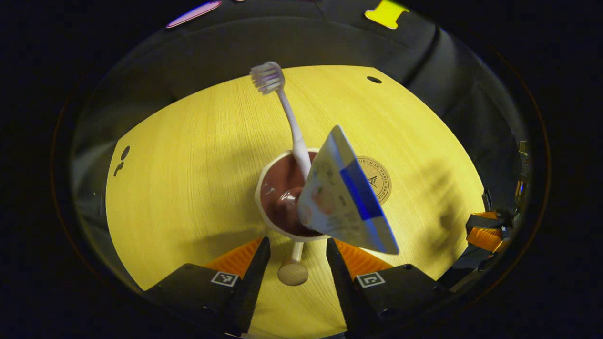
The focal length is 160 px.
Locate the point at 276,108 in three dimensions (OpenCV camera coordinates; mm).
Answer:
(-51, -140, 285)

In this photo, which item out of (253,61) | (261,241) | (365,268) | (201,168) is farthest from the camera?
(253,61)

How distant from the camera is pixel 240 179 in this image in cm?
21.6

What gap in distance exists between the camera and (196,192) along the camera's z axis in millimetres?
200

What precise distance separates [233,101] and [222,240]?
31.8 centimetres

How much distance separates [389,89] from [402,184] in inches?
14.61

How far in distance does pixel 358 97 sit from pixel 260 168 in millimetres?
306

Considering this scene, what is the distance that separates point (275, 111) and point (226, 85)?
0.205m

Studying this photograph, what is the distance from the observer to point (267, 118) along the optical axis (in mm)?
272

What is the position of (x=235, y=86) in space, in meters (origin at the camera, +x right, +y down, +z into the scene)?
(-0.172, -0.252, 0.320)

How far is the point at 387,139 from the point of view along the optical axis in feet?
0.893

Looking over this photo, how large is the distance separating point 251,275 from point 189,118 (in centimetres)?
36.7

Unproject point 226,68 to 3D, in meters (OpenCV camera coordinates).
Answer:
(-0.191, -0.296, 0.274)

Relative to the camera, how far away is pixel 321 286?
0.510ft

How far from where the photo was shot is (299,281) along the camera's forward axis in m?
0.085

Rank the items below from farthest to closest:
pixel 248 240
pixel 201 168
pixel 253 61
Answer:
pixel 253 61 → pixel 201 168 → pixel 248 240

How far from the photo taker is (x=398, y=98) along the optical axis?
0.352m

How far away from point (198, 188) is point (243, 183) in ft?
0.265

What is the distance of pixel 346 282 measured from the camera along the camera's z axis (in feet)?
0.225

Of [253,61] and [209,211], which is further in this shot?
[253,61]

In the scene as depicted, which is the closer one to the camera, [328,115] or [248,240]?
[248,240]

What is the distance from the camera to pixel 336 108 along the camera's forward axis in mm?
298

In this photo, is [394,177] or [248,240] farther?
[394,177]
